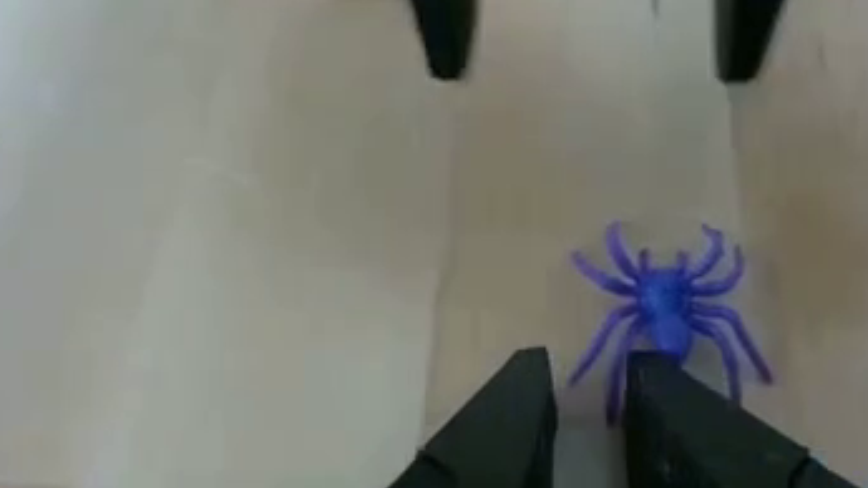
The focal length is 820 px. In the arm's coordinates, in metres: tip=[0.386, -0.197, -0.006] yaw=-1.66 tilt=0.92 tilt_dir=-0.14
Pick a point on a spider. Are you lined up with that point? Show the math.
Spider: at (665, 310)
Where the gripper would land if lowered vertically: (586, 393)
Offset right in the picture: about 0.012 m
Offset up in the picture: about 0.012 m
Picture right, in the arm's axes = (cos(yaw), sin(yaw)) = (cos(-1.66), sin(-1.66)) = (-0.089, -0.996)
Picture up, in the arm's axes = (-sin(yaw), cos(yaw)) = (0.996, -0.089)
Move = offset right * picture right + offset up * picture up = 0.012 * (-0.089, -0.996) + 0.012 * (0.996, -0.089) = (0.011, -0.013) m
Target = tip + move = (0.386, -0.197) + (0.011, -0.013) = (0.397, -0.210) m
Distance to move = sqrt(0.011^2 + (-0.013)^2) = 0.017 m
Lined up (within 0.02 m)? 0.017 < 0.02, so yes
